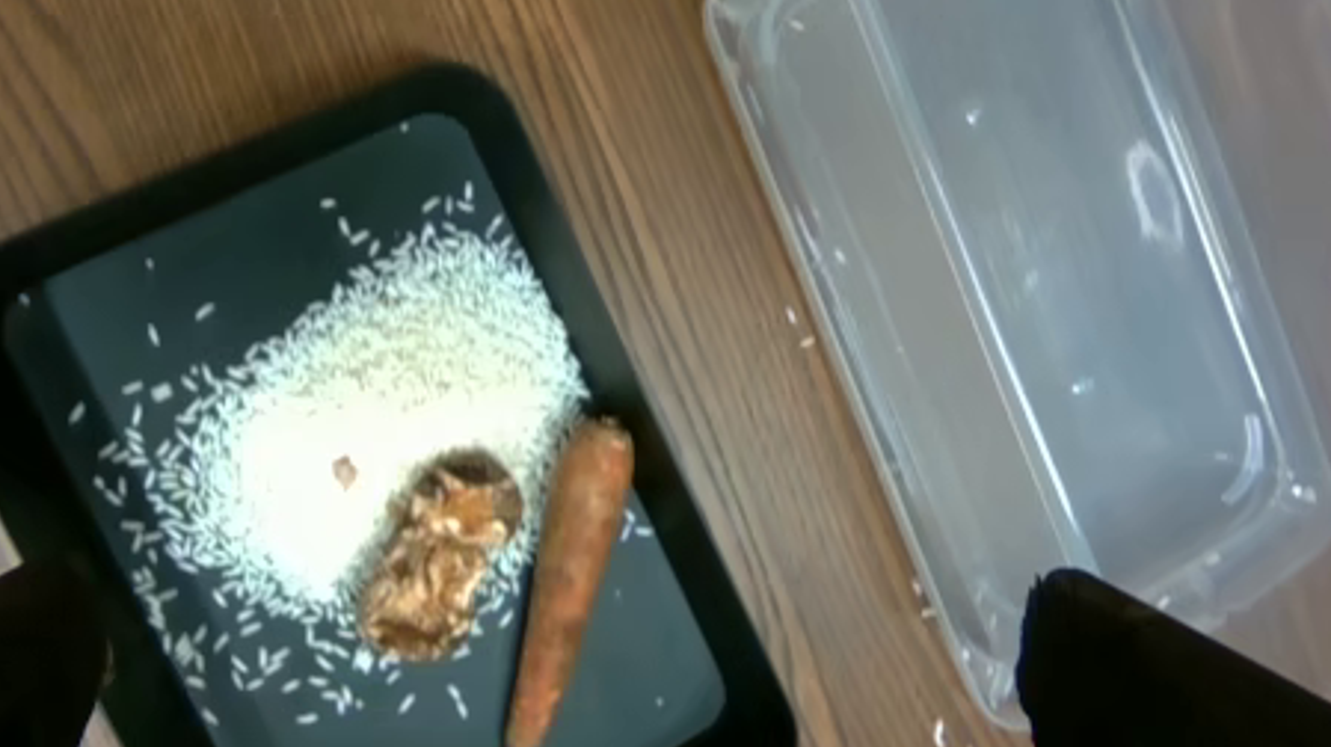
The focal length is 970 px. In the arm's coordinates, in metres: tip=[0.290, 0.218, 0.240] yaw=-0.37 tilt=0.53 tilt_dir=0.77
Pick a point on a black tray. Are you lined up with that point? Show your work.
Black tray: pixel (45, 309)
Spot straight below the gripper: (394, 382)
Offset right in the picture ≈ -0.111 m
Offset up in the picture ≈ 0.023 m
Picture right, in the arm's axes = (cos(yaw), sin(yaw)) = (cos(-0.37), sin(-0.37)) = (0.932, -0.362)
Picture up, in the arm's axes = (-sin(yaw), cos(yaw)) = (0.362, 0.932)
Move = offset right * picture right + offset up * picture up = -0.111 * (0.932, -0.362) + 0.023 * (0.362, 0.932) = (-0.095, 0.062) m
Target = tip + move = (0.290, 0.218) + (-0.095, 0.062) = (0.195, 0.280) m
Length of the move = sqrt((-0.095)^2 + 0.062^2) = 0.113 m
Lined up (within 0.02 m)? 0.113 >= 0.02, so no
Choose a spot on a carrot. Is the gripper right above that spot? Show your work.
Carrot: pixel (600, 455)
Spot straight below the gripper: (394, 382)
Offset right in the picture ≈ 0.067 m
Offset up in the picture ≈ -0.023 m
Picture right, in the arm's axes = (cos(yaw), sin(yaw)) = (cos(-0.37), sin(-0.37)) = (0.932, -0.362)
Picture up, in the arm's axes = (-sin(yaw), cos(yaw)) = (0.362, 0.932)
Move = offset right * picture right + offset up * picture up = 0.067 * (0.932, -0.362) + (-0.023) * (0.362, 0.932) = (0.054, -0.046) m
Target = tip + move = (0.290, 0.218) + (0.054, -0.046) = (0.344, 0.172) m
Length of the move = sqrt(0.054^2 + (-0.046)^2) = 0.071 m
Lined up (within 0.02 m)? 0.071 >= 0.02, so no
